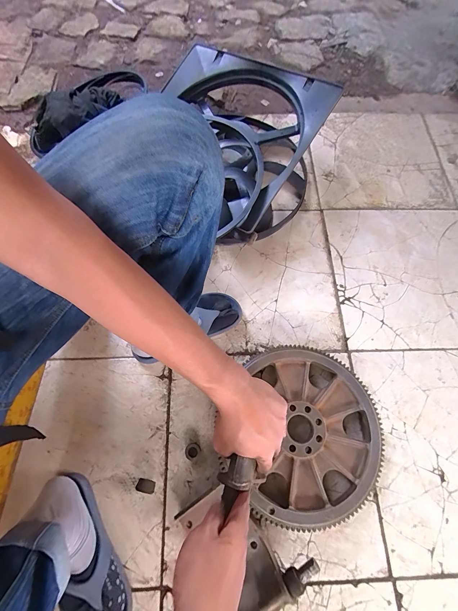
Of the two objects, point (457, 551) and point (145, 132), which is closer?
point (145, 132)

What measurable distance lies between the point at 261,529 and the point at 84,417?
411 millimetres

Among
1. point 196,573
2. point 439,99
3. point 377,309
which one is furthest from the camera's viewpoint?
point 439,99

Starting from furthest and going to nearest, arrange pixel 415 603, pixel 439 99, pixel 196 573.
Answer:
pixel 439 99, pixel 415 603, pixel 196 573

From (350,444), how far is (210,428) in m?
0.27

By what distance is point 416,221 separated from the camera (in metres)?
0.75

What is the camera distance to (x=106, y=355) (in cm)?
62.0

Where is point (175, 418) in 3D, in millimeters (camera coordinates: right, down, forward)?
(-111, 235, 572)

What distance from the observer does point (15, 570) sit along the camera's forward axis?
0.32 m

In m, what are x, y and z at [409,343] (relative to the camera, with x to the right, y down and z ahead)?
(0.420, 0.088, 0.636)

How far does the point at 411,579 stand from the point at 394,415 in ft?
0.87

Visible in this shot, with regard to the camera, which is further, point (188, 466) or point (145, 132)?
point (188, 466)

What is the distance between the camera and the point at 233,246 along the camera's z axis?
2.402 feet

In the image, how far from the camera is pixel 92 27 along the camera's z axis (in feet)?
3.32

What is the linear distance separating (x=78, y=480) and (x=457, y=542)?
70.4 cm

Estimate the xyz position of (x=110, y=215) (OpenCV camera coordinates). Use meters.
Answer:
(-0.109, -0.083, 0.251)

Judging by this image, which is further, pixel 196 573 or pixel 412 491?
pixel 412 491

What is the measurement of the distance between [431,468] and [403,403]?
0.12 metres

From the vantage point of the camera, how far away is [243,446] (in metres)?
0.32

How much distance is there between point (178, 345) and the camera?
0.888ft

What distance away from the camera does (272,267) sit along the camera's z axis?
714 millimetres

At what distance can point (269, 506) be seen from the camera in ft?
1.58

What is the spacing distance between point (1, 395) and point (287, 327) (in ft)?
1.74
